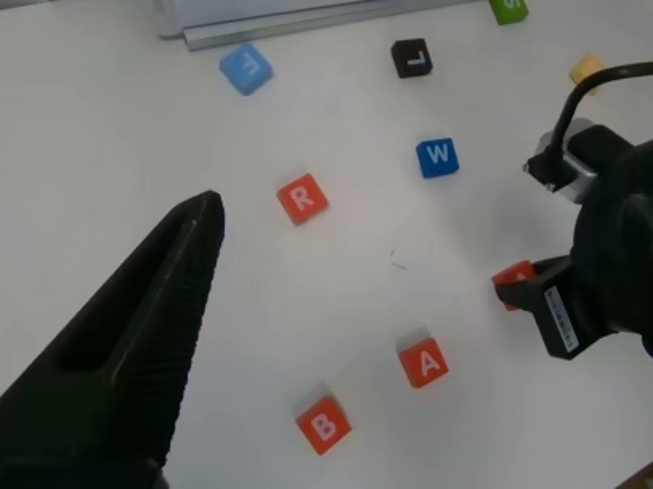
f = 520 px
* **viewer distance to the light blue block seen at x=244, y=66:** 41.2 cm
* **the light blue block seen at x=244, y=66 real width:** 3.4 cm
